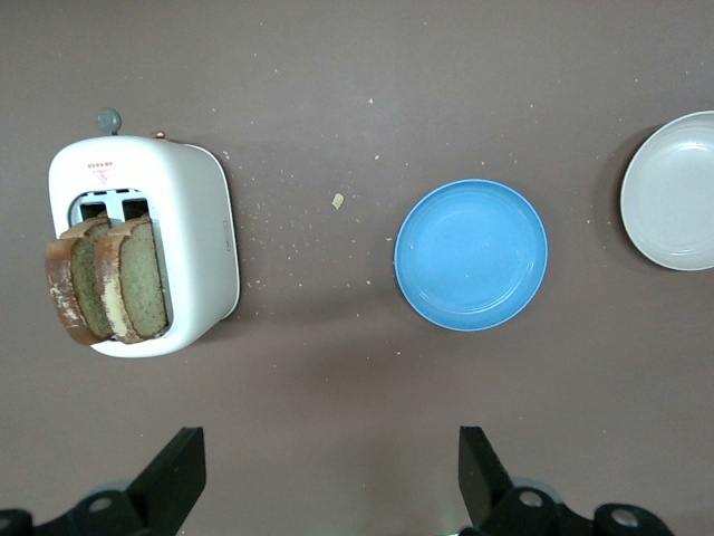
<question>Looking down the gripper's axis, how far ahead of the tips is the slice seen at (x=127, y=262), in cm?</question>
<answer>20.9</answer>
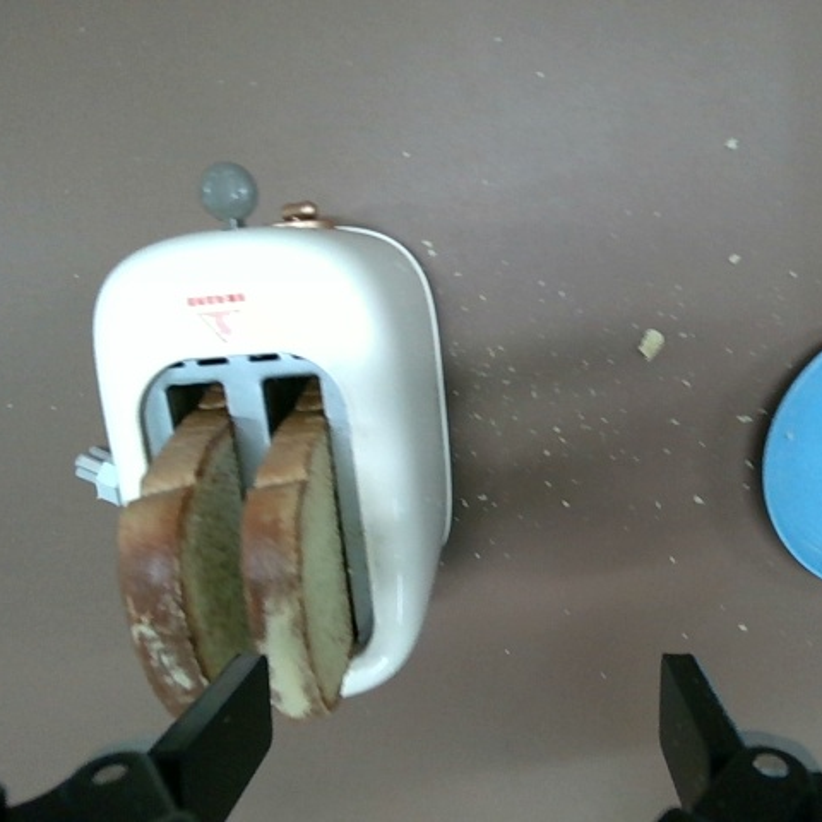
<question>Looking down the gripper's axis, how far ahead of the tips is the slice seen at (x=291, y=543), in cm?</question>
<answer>5.9</answer>
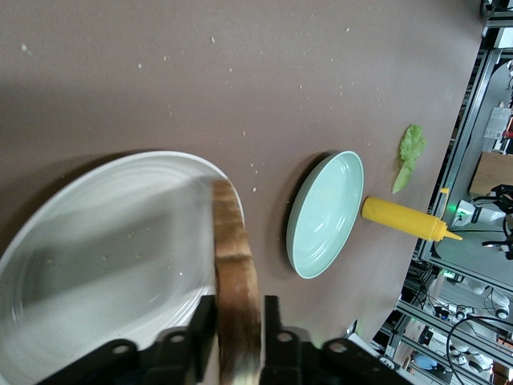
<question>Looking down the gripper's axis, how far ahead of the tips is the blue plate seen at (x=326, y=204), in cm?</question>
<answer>33.2</answer>
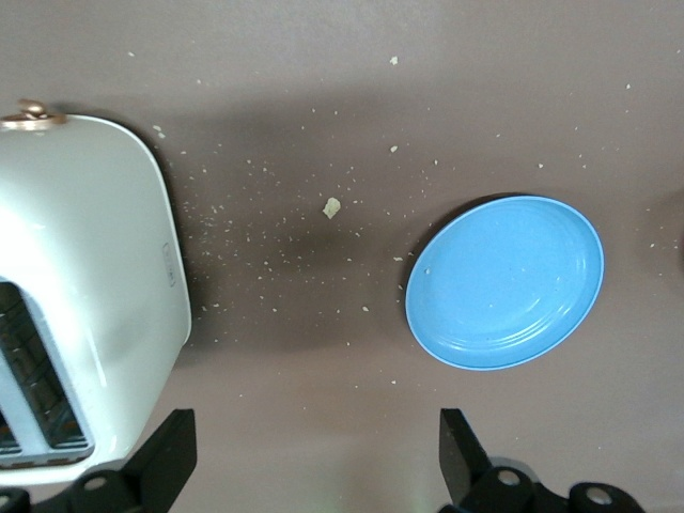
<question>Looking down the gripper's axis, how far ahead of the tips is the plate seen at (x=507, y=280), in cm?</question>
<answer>26.1</answer>
